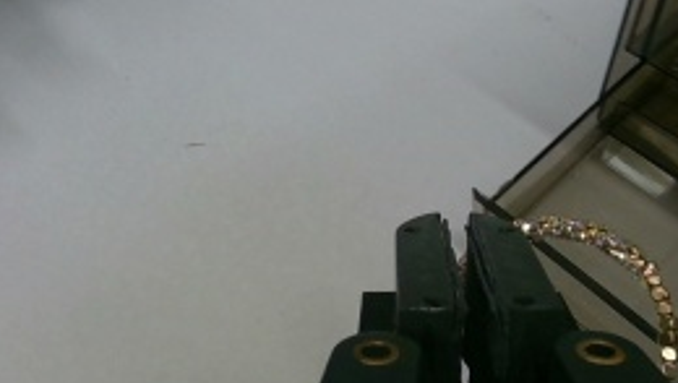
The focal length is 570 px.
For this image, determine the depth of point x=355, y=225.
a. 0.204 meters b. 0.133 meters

a

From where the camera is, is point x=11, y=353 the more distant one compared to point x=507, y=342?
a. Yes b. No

a

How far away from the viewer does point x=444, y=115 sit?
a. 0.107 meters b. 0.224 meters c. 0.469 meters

b

